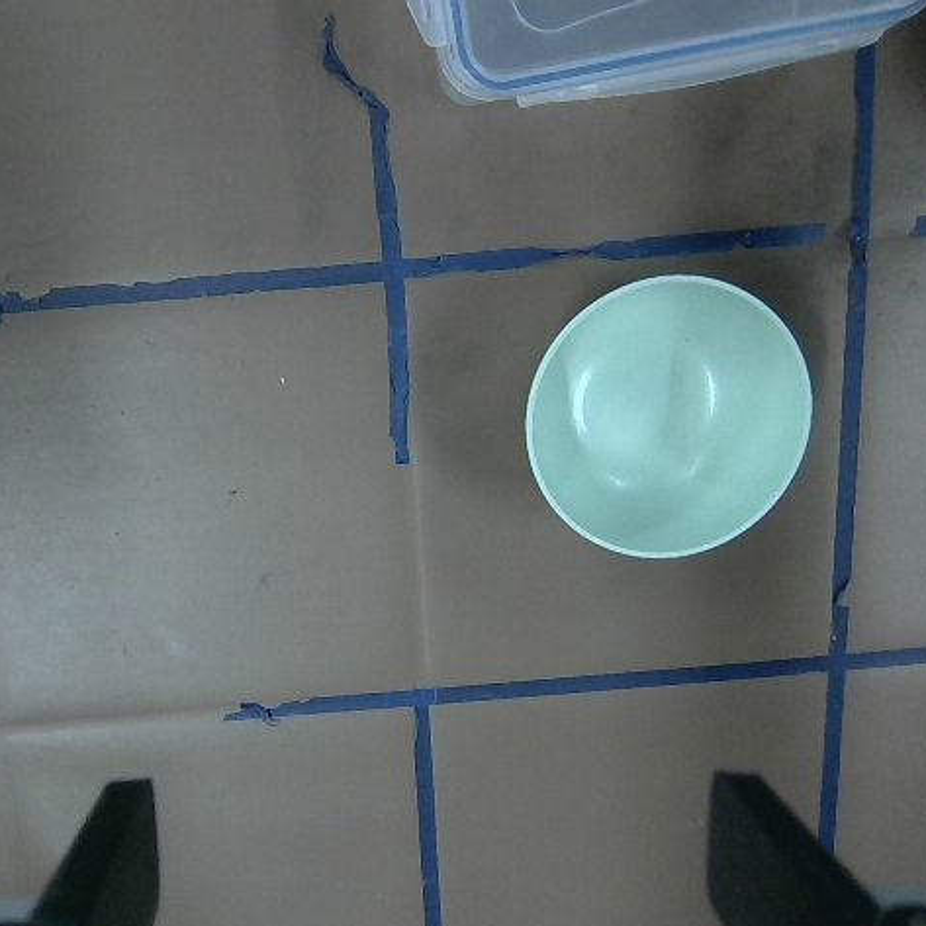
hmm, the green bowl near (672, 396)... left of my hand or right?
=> right
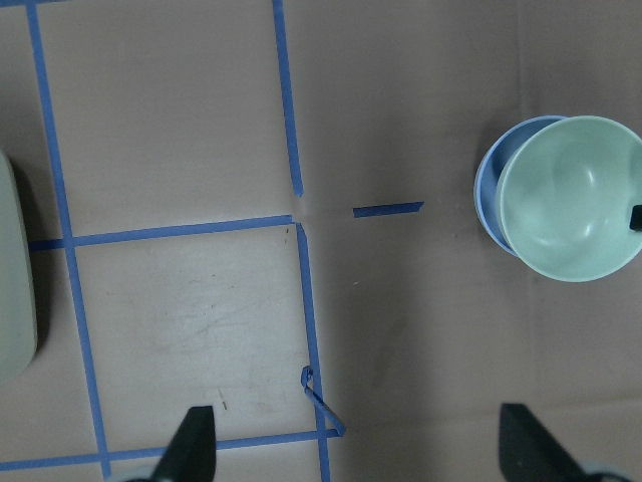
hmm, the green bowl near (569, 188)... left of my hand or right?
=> right
